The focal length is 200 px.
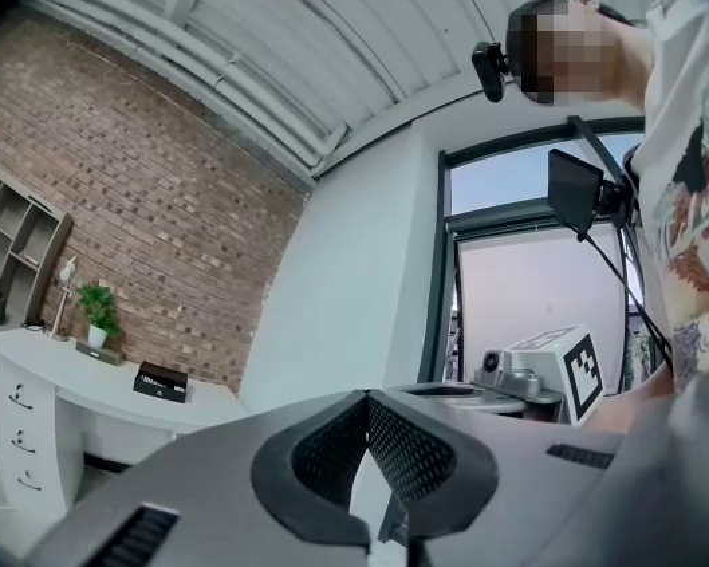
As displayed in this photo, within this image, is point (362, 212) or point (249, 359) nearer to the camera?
point (362, 212)

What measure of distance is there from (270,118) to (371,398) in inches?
72.50

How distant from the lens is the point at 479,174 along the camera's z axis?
1067 millimetres

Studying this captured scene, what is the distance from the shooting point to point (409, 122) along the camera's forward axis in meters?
1.311

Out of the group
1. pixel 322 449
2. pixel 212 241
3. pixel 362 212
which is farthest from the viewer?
pixel 212 241

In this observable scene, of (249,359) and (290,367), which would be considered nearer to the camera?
(290,367)

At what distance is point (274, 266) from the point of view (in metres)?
1.547

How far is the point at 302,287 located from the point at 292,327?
24.7 cm

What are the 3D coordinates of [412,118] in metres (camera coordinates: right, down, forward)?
(0.414, -1.239, 1.251)

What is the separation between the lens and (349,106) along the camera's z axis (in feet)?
4.547

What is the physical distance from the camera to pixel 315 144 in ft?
4.442

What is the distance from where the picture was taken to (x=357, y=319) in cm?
76.7

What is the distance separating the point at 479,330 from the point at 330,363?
669 mm

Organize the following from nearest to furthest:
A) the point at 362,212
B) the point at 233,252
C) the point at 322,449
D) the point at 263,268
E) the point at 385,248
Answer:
the point at 322,449 → the point at 385,248 → the point at 362,212 → the point at 233,252 → the point at 263,268

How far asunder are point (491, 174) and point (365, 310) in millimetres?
1131

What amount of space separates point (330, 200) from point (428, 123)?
0.888 m

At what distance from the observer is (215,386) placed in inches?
42.07

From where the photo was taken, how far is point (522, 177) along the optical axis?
2.870ft

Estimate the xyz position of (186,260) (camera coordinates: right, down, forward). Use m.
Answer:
(-1.067, -0.154, 1.094)

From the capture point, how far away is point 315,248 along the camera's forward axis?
127.9cm

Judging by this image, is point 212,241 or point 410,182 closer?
point 410,182

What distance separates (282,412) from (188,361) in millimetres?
1460

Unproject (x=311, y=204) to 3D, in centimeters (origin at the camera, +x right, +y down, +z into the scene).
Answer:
(-37.9, -69.8, 172.0)
